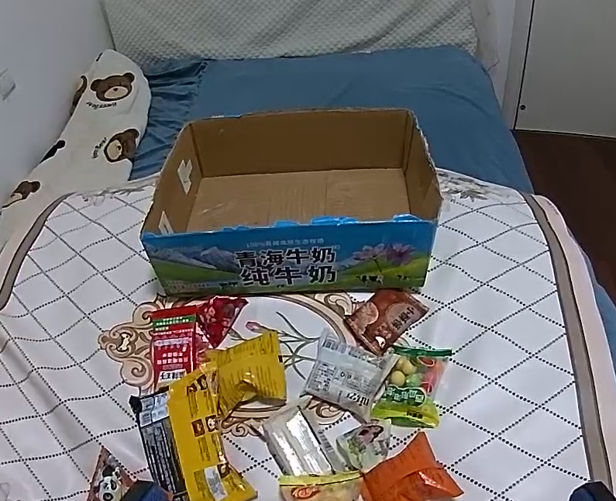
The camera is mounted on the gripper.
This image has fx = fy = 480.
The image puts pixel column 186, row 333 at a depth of 584 mm.
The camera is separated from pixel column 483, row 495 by 418 mm.
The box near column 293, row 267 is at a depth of 564 mm.
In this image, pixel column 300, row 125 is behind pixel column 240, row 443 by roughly 190 mm.
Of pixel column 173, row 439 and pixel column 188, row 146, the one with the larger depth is pixel column 188, row 146.
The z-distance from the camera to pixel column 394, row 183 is 700 mm.
